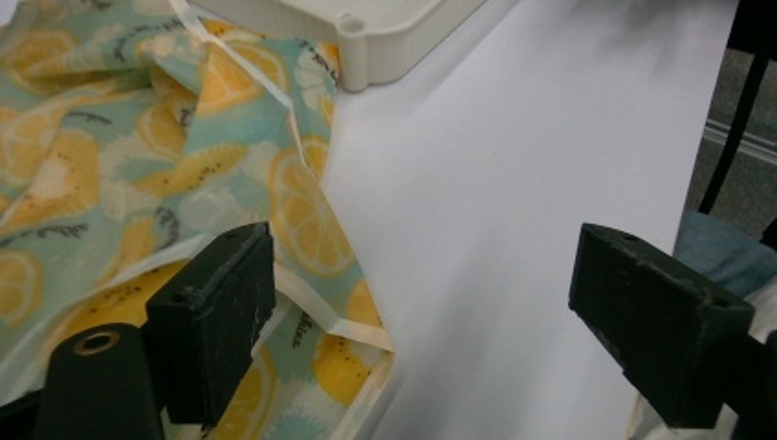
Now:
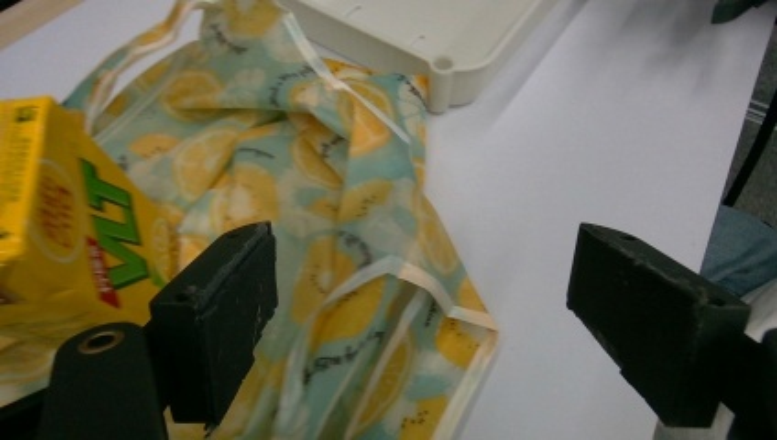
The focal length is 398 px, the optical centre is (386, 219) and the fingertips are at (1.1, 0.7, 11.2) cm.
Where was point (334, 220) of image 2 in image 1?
[162, 197]
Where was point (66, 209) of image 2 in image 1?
out of view
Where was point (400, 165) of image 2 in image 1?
[263, 127]
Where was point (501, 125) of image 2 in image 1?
[430, 106]
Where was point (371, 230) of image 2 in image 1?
[193, 203]
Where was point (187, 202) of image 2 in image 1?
[11, 187]
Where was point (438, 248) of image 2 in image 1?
[313, 238]
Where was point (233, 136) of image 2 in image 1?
[75, 102]
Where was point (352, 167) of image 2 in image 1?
[197, 128]
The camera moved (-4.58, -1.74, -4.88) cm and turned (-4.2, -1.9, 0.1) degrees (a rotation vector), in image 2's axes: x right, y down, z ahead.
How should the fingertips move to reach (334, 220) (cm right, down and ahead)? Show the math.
Match in image 1: (162, 197)
Lens distortion: small
Without the rotation = (162, 197) rotated by (4.2, 1.9, -0.1) degrees = (178, 169)
Disparity in x = 178 - 334 = -156 px
Pixels from centre = 178 - 386 = -208 px
Depth = (focal length * move right - pixels from centre * move ahead) / disparity = (398 * (-4.58) - (-208) * (-4.88)) / (-156) = (-1822.84 - 1015.04) / (-156) = -2837.88 / (-156) = 18.2 cm
Right of the camera = (x - centre x) * depth / focal length = (334 - 386) * 18.2 / 398 = -2.4 cm
Down from the camera = (y - centre y) * depth / focal length = (220 - 219) * 18.2 / 398 = 0.0 cm
From the fingertips = (right, down, depth) - fingertips = (-2.4, 0.0, 18.2) - (1.1, 0.7, 11.2) = (-3.5, -0.7, 7.0) cm
If I closed now, would that point be between the fingertips? no
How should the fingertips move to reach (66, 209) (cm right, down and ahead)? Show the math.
Match in image 1: out of view, so can't triangulate
Estimated depth: about 13.2 cm
Right of the camera = (x - centre x) * depth / focal length = (66 - 386) * 13.2 / 398 = -10.6 cm
Down from the camera = (y - centre y) * depth / focal length = (209 - 219) * 13.2 / 398 = -0.3 cm
From the fingertips = (right, down, depth) - fingertips = (-10.6, -0.3, 13.2) - (1.1, 0.7, 11.2) = (-11.7, -1.0, 2.0) cm
If I closed now, would that point be between the fingertips? no
